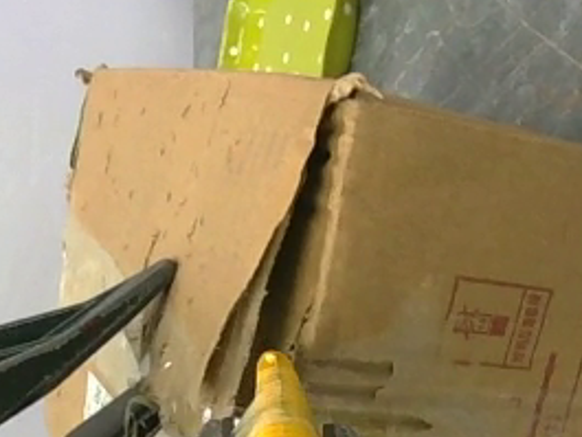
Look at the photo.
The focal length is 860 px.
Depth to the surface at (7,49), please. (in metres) Approximately 0.863m.
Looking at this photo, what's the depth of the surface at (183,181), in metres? It's roughly 0.260m from the lens.
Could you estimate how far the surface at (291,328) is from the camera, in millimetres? Looks like 195mm.
